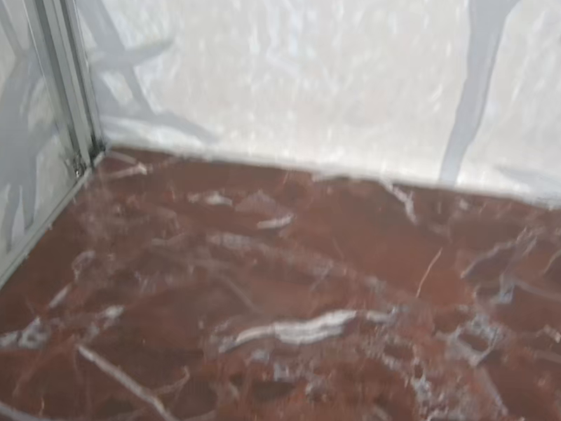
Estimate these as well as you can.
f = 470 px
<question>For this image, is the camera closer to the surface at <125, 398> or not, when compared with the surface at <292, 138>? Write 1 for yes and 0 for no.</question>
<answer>1</answer>
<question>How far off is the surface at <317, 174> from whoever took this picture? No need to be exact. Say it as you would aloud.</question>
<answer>Forty-seven centimetres.</answer>
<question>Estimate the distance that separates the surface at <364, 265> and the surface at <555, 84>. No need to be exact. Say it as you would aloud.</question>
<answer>Twenty-four centimetres.</answer>
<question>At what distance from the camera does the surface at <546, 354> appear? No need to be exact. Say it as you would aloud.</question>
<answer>Thirty-two centimetres.</answer>
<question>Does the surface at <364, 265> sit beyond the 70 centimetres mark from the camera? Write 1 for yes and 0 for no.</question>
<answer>0</answer>
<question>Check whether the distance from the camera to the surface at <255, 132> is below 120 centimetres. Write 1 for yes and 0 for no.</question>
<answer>1</answer>
